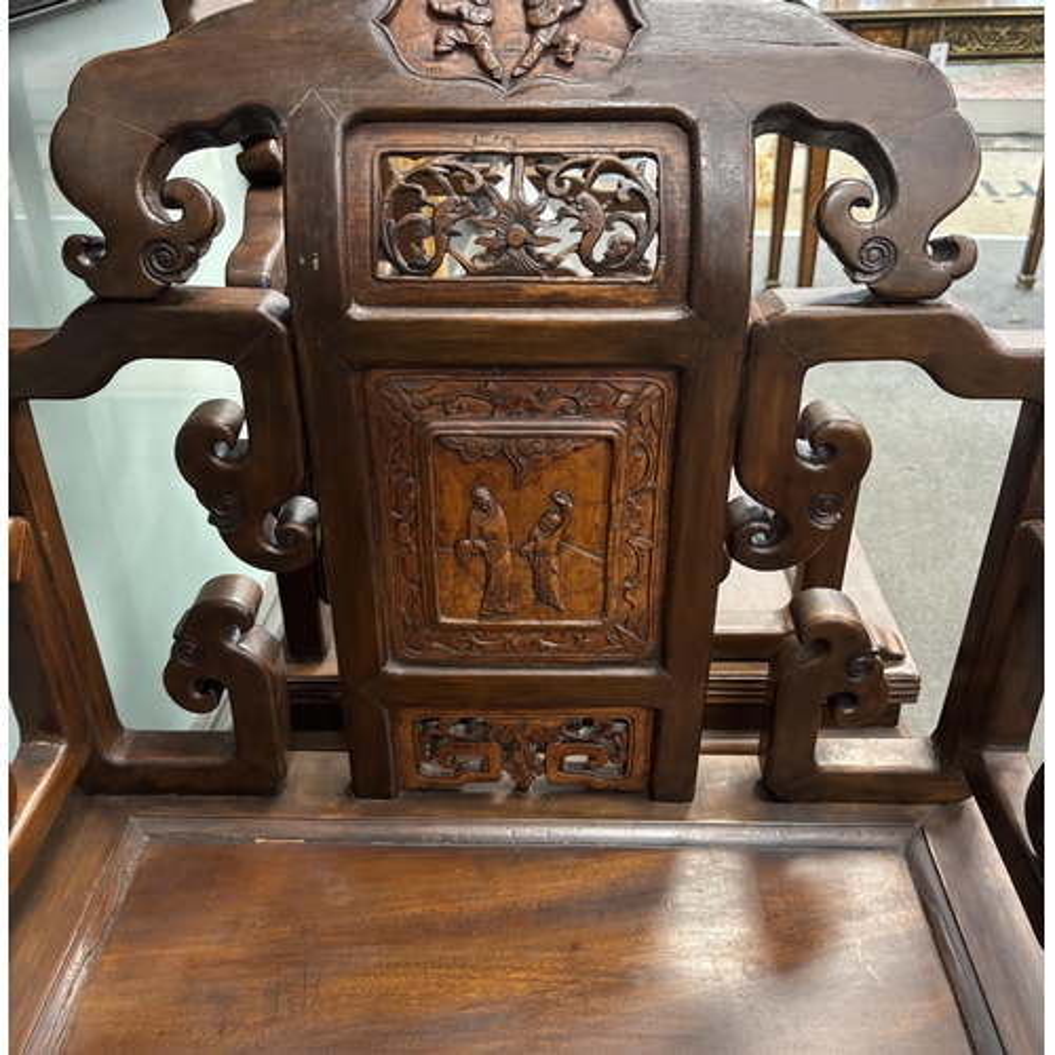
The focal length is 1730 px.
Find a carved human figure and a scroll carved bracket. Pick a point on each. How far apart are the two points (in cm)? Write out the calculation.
Carved human figure: pixel (492, 551), depth ≈ 104.9 cm
Scroll carved bracket: pixel (235, 672), depth ≈ 110.9 cm
Offset in the image plane ≈ 18.4 cm
Depth offset = 110.9 - 104.9 = 6.0 cm
Total distance = sqrt(offset in the image plane^2 + depth offset^2) = sqrt(18.4^2 + 6.0^2) = 19.4 cm
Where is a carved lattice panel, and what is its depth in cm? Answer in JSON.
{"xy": [520, 216], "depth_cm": 95.1}
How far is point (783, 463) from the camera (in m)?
1.013
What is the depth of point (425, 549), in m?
1.052
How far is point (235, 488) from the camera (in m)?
1.033
